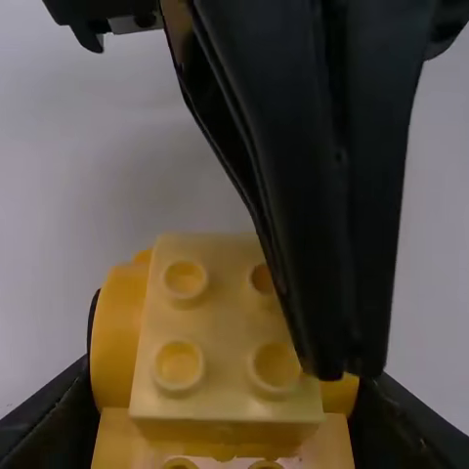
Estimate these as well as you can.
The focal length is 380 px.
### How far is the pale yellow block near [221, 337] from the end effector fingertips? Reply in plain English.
The gap between the jaw tips and the pale yellow block near [221, 337] is about 1.3 in.

